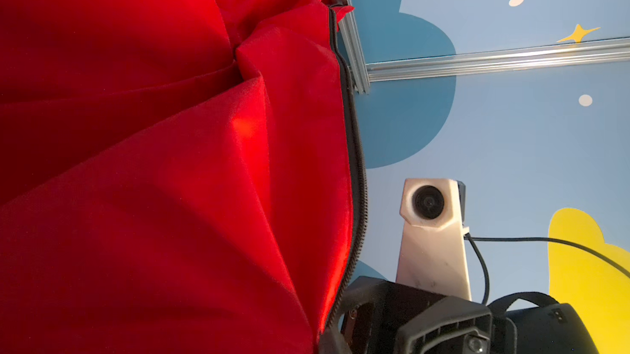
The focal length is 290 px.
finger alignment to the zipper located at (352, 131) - right 2 centimetres, up 5 centimetres
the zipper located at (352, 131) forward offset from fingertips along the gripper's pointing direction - 6 centimetres
